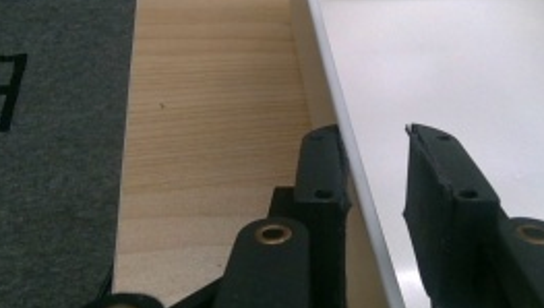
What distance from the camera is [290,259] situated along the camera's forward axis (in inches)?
2.59

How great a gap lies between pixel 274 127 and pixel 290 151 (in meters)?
0.015

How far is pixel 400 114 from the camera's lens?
8.38 inches

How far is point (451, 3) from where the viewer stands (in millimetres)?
247

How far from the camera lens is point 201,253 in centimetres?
18.2

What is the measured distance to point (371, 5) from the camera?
24.6 cm

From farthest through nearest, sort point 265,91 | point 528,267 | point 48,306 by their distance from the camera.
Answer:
point 48,306, point 265,91, point 528,267

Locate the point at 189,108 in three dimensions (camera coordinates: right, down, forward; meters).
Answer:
(-0.038, -0.022, 0.216)

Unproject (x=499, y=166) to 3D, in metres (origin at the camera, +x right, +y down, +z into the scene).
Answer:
(0.107, 0.006, 0.199)

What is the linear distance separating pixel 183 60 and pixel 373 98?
0.097 m

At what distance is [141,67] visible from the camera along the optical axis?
0.748 ft

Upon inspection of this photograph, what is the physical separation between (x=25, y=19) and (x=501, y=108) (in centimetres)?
111.3

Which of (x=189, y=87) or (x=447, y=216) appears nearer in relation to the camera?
(x=447, y=216)

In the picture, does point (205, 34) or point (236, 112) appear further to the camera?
point (205, 34)

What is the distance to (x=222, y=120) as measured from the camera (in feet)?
0.700

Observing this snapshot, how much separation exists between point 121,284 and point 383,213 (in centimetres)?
10.7

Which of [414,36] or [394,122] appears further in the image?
[414,36]

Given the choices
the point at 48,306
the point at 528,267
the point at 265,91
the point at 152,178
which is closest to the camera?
the point at 528,267

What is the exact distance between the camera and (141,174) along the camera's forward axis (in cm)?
19.9

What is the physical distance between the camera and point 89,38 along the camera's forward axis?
1.043 m

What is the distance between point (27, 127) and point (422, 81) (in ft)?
2.917

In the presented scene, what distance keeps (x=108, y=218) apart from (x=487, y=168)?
750mm

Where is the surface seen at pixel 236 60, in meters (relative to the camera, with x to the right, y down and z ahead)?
(-0.017, -0.048, 0.232)
